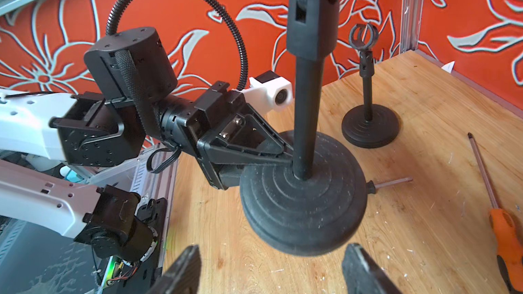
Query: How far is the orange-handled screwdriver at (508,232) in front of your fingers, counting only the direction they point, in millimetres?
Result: 146 mm
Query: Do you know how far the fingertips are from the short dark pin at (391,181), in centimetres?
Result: 38.3 cm
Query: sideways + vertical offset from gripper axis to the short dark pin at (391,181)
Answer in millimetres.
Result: right by 209 mm, then down by 177 mm
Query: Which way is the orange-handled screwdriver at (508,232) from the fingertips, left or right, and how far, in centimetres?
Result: right by 29.8 cm
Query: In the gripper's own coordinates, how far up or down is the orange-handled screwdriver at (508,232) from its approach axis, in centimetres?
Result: down by 15.7 cm
